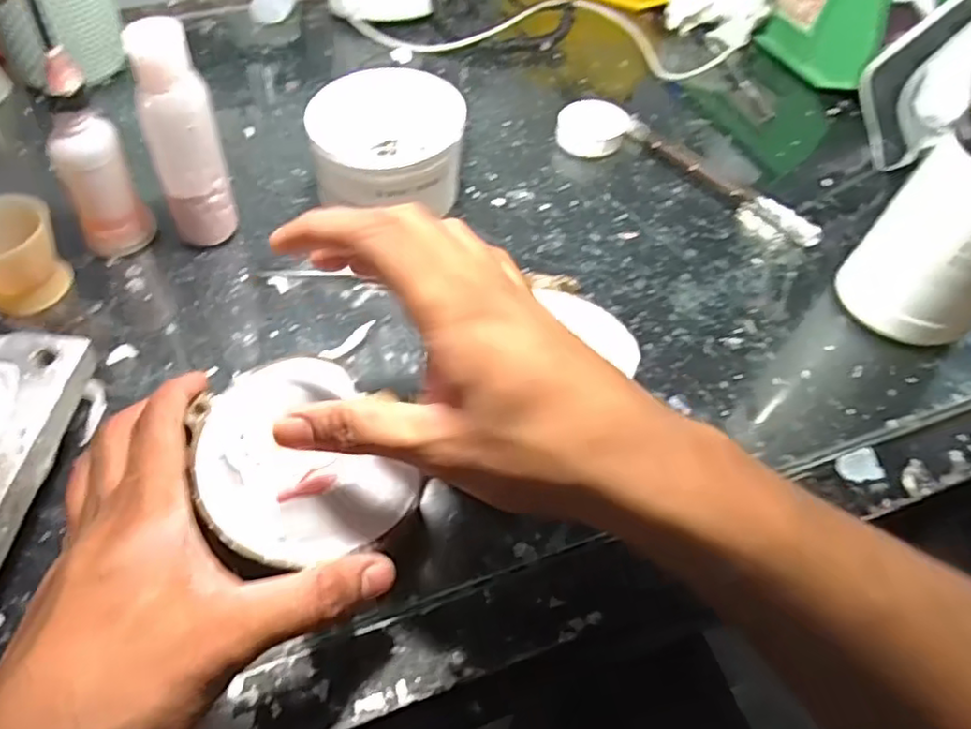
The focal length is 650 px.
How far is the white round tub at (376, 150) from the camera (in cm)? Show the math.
Opposite edges: (303, 126), (466, 126)
True size ≈ 10.2 cm
Apparent size = 466 - 303 = 163 px
Depth = focal length * true size / apparent size = 650 * 10.2 / 163 = 40.7 cm
